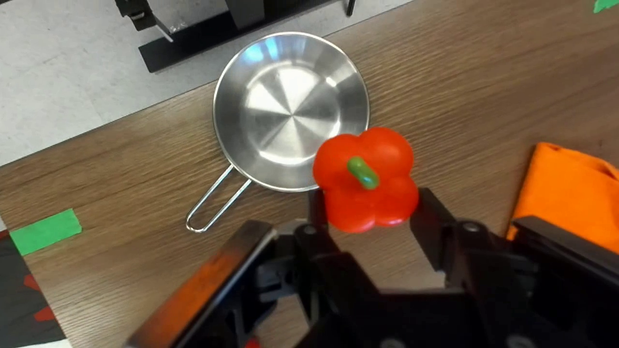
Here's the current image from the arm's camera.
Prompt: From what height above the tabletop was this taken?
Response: 33.4 cm

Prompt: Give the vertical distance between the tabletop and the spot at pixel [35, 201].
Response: 0.0 cm

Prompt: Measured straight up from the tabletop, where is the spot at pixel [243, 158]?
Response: 1.9 cm

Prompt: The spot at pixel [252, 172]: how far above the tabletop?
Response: 2.2 cm

